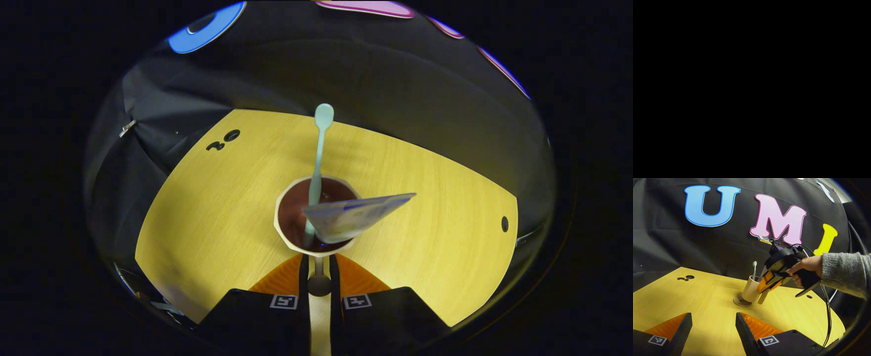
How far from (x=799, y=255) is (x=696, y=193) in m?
0.602

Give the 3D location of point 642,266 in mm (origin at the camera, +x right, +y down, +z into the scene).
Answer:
(-679, -3, 405)

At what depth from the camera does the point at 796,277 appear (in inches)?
11.85

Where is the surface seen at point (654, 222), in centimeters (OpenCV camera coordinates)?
(-55.6, -32.8, 38.6)

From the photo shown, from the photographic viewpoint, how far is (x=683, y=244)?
1.743 ft

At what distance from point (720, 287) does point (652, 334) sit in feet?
1.648

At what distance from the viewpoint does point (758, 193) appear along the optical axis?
1.602ft

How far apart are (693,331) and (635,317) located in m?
0.196

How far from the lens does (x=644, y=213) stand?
1.041 ft

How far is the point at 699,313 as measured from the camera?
0.303m

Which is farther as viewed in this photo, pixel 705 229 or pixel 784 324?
pixel 705 229

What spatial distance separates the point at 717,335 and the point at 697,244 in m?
0.552

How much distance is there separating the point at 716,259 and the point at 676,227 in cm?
34.2

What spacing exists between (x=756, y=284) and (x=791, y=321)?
10.35 inches

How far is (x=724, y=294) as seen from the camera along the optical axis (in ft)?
1.607

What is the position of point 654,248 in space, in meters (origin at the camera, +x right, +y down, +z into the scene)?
(-0.582, -0.145, 0.443)

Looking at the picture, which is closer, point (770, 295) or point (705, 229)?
point (705, 229)

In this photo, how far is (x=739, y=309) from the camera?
40.2 centimetres

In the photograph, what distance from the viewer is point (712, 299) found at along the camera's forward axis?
415 mm

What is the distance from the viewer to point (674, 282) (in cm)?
42.0
